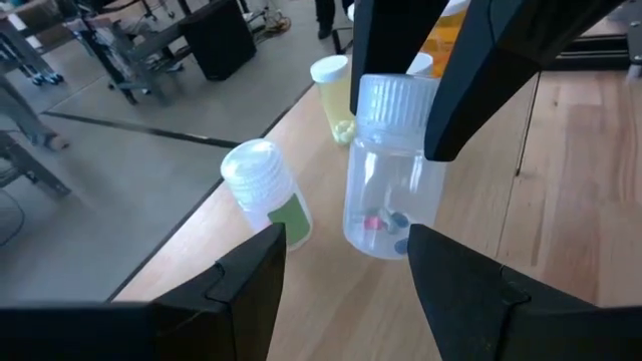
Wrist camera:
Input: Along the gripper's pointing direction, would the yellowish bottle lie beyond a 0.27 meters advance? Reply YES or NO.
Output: NO
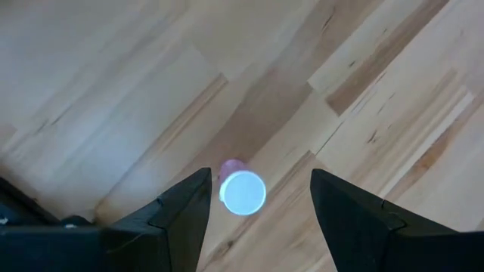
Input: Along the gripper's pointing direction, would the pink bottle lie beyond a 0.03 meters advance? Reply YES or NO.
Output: YES
